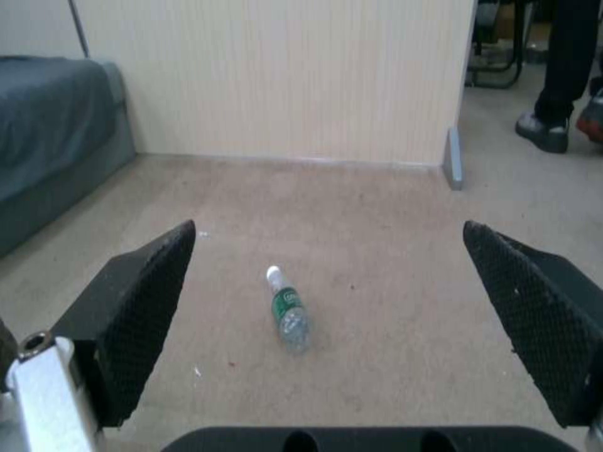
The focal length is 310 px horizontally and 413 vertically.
**Question:** Looking at the picture, what's the actual width of the bottle? (Unit: centimetres)
**Answer:** 5.5 cm

**Question:** How long is the bottle at its longest point? (Unit: centimetres)
**Answer:** 17.6 cm

